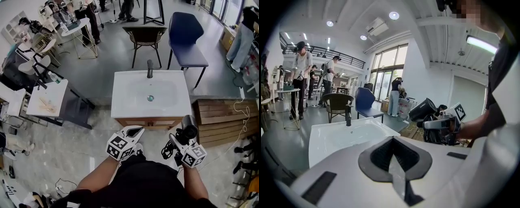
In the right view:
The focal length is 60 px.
[INFO] depth separation the hair dryer at 423,110 to the faucet at 348,114 (meters): 0.17
[INFO] sensor-to-surface at 436,55 distance (meters): 1.56
[INFO] the surface at 365,82 minus the surface at 426,76 depth (meters): 2.44
[INFO] measured depth of the surface at 411,123 (meters): 2.12
